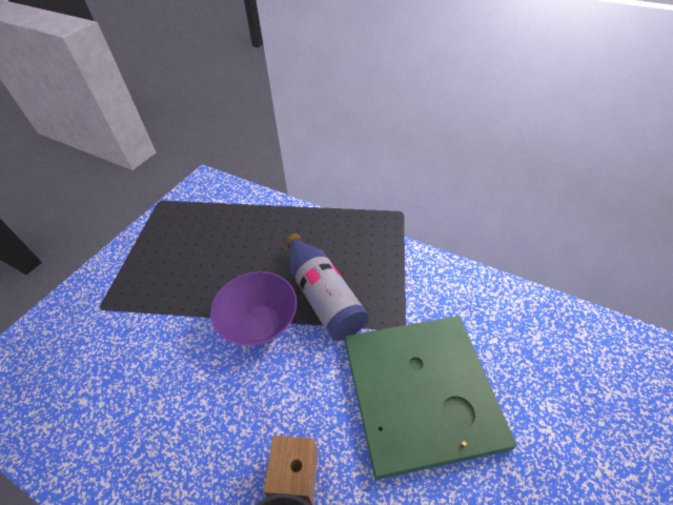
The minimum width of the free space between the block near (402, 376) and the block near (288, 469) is 6.7 centimeters.
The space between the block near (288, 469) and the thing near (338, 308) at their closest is 15.7 centimeters.
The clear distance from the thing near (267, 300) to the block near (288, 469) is 13.6 centimeters.
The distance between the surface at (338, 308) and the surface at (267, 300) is 14.4 centimeters.
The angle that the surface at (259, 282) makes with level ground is 59 deg.
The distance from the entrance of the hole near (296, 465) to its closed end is 2.0 centimeters.
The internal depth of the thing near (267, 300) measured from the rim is 5.1 centimeters.
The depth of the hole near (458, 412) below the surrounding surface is 0.7 centimeters.
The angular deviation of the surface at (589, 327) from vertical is 90 deg.
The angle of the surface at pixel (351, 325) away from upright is 0 deg.
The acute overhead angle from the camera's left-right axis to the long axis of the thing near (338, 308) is 61 deg.
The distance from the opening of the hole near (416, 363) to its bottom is 0.7 centimeters.
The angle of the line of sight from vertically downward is 40 deg.
